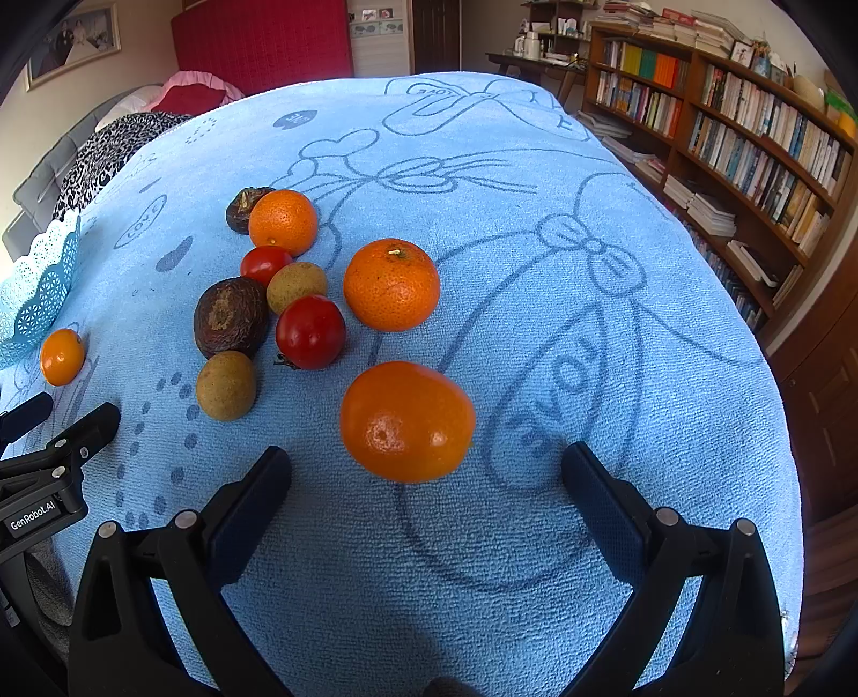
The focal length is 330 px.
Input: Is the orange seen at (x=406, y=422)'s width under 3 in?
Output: yes
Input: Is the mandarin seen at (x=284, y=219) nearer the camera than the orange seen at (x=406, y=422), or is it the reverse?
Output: the orange
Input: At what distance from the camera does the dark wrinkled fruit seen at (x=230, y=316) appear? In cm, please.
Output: approximately 12 cm
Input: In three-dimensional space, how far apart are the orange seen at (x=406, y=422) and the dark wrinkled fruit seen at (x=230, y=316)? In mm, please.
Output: approximately 93 mm
